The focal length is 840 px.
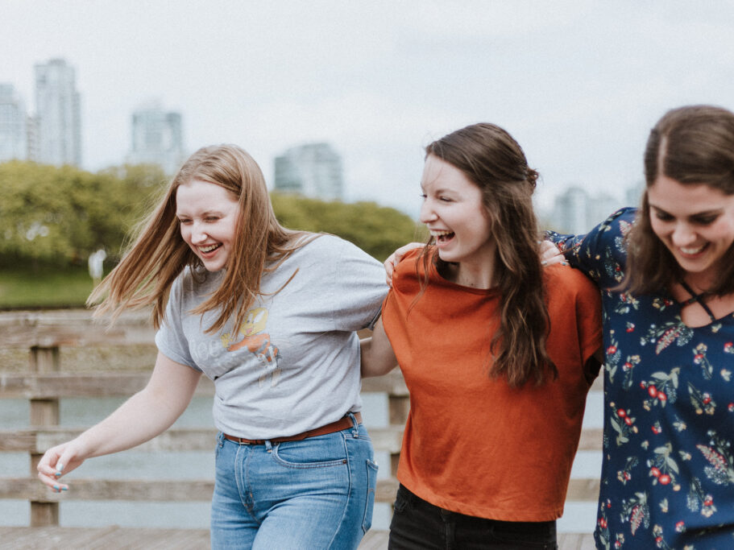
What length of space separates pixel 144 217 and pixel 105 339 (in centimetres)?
152

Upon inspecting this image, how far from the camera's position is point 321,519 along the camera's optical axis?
1833 millimetres

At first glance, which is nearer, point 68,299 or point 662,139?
point 662,139

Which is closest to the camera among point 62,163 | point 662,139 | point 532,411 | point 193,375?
point 662,139

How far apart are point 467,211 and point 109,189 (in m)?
42.9

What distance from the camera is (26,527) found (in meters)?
3.69

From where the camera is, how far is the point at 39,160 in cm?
5518

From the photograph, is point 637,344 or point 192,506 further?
point 192,506

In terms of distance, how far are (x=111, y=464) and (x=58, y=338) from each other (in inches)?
313

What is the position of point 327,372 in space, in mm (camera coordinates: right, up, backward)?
(-90, -221, -1917)

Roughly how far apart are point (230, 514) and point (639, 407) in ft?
3.18

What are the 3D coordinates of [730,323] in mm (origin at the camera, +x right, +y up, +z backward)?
(594, -79, -1380)

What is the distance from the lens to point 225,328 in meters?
1.95

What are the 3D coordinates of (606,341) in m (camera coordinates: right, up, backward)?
(0.44, -0.12, -1.55)

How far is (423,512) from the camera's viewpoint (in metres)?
1.75

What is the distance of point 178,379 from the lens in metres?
2.13

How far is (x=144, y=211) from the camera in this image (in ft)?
7.48

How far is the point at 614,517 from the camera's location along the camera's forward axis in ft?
4.96

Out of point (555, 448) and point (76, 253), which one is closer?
point (555, 448)

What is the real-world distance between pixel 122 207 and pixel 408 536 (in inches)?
1610

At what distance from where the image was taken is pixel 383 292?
1975mm

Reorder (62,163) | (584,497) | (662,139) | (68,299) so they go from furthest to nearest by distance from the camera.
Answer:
(62,163) → (68,299) → (584,497) → (662,139)

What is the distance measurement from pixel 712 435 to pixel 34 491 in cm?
308
